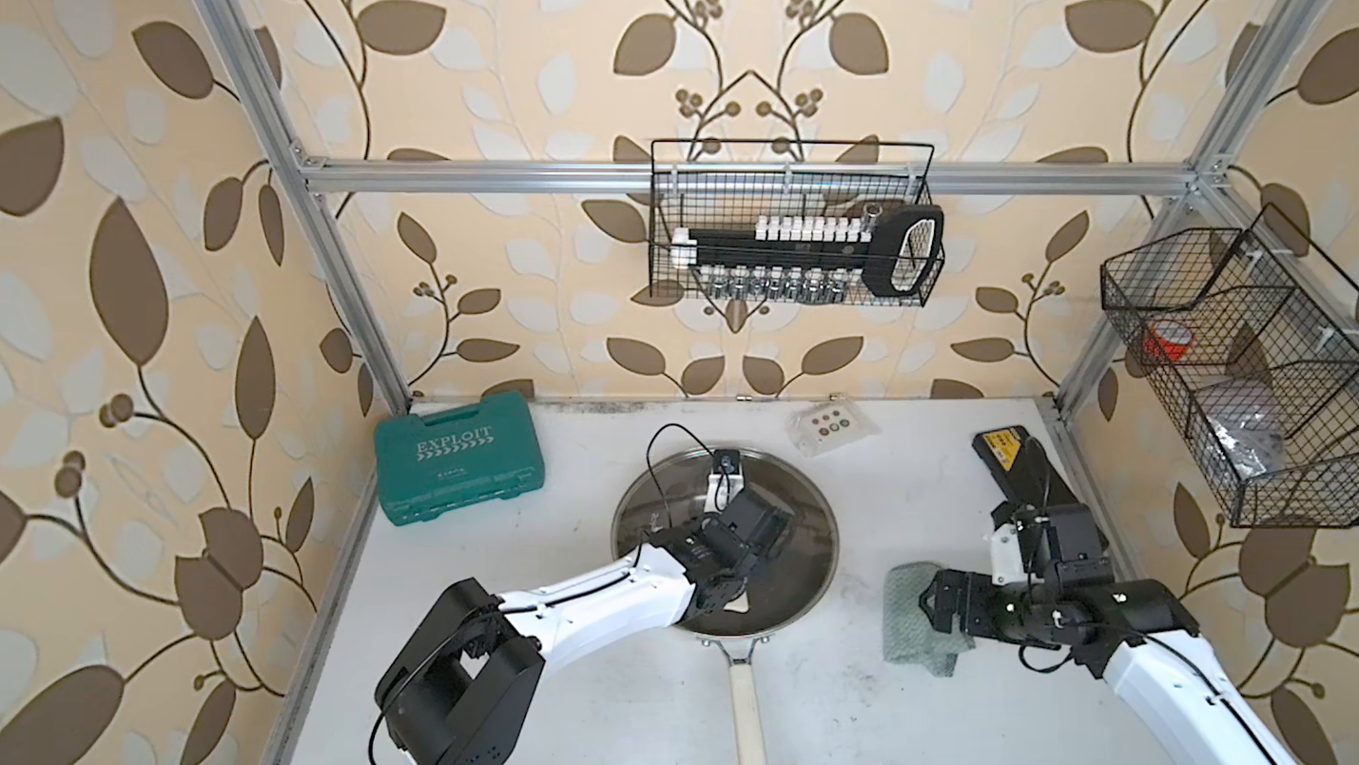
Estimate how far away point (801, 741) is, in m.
0.868
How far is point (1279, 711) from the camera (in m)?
0.829
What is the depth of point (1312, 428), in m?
0.737
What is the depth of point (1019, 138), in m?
0.911
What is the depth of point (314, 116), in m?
0.894
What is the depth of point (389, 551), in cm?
104.8
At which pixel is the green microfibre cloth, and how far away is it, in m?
(910, 635), 0.928 m
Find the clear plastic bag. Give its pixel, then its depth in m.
(1252, 439), 0.739 m
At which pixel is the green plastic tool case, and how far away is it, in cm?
(439, 459), 108.5 cm
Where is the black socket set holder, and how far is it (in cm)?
(896, 249), 85.0 cm
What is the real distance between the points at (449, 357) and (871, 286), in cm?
71.3
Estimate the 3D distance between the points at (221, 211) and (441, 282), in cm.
31.5
